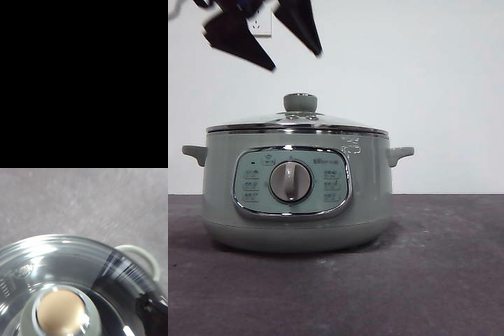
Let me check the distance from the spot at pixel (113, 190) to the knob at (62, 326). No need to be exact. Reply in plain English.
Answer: Just about 46 cm.
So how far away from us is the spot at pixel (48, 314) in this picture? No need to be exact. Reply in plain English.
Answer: It's 17 cm away.
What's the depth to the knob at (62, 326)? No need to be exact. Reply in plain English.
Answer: The camera is 17 cm from the knob at (62, 326).
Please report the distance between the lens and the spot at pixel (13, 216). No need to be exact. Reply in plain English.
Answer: It's roughly 47 cm from the lens.
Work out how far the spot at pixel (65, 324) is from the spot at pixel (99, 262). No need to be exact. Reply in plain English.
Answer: They're about 13 cm apart.
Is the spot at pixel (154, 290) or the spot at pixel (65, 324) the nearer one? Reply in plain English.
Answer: The spot at pixel (65, 324) is closer to the camera.
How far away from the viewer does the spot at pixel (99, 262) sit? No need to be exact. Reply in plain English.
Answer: It's about 29 cm away.
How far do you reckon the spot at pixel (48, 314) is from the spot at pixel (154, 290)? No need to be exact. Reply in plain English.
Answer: 15 cm
